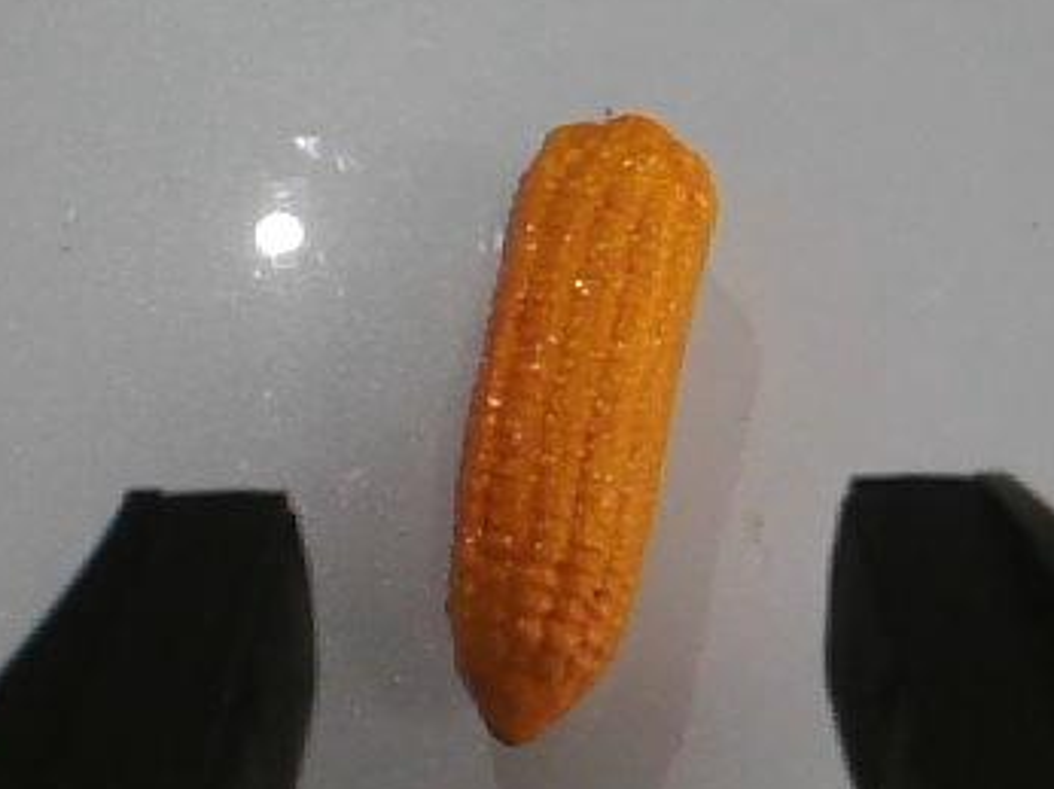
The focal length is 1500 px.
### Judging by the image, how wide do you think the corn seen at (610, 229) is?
Roughly 4.0cm.

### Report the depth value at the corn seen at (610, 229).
Roughly 32.1cm.

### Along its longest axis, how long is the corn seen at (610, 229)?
Roughly 13.5cm.

